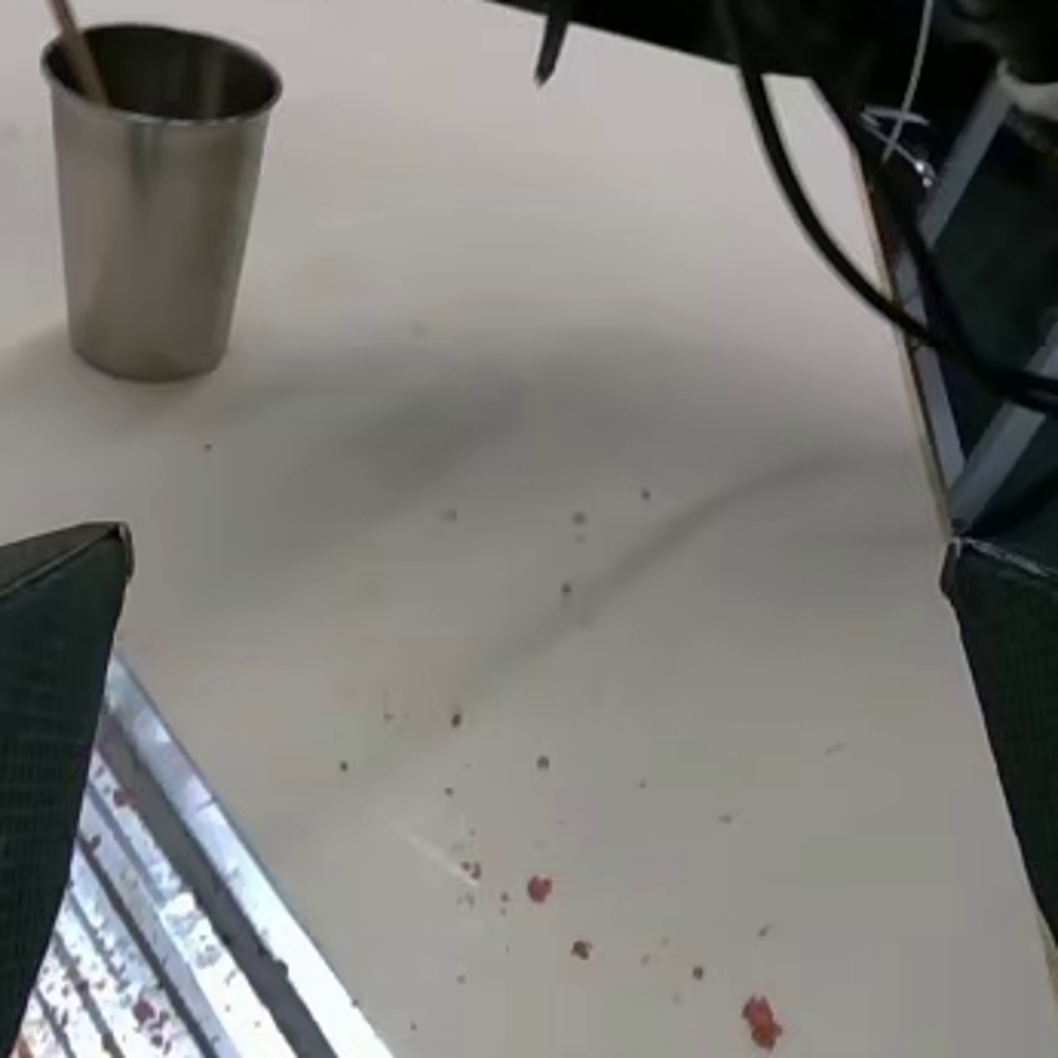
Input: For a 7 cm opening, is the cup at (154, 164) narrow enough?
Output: yes
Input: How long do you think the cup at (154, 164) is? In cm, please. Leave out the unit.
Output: 9.8
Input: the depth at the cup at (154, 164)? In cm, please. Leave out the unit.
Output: 30.3
